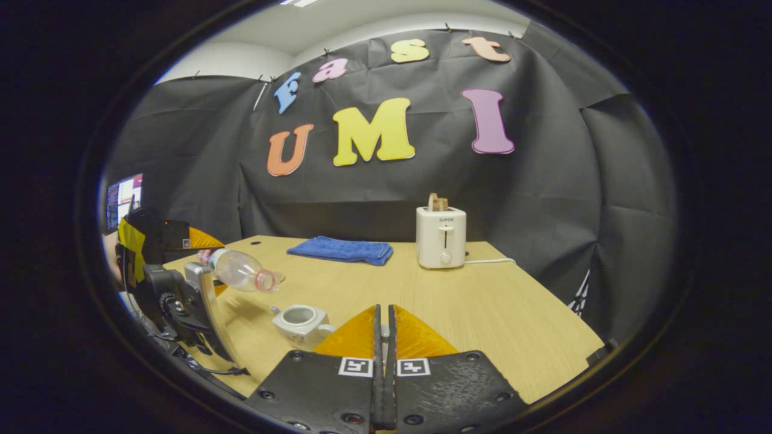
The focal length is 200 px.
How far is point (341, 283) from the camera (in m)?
0.437
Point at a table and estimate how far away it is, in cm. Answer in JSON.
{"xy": [482, 313], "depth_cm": 28.0}
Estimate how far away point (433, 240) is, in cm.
48.9
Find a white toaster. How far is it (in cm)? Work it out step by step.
Position in the image: (441, 236)
Endpoints: (416, 237), (465, 237)
Apparent size = 465 - 416 = 49 px
True size ≈ 12.8 cm
Depth = focal length × true size / apparent size = 200 × 12.8 / 49 = 52.2 cm
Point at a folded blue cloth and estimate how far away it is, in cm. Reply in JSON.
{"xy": [341, 248], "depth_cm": 66.4}
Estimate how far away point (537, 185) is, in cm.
54.4
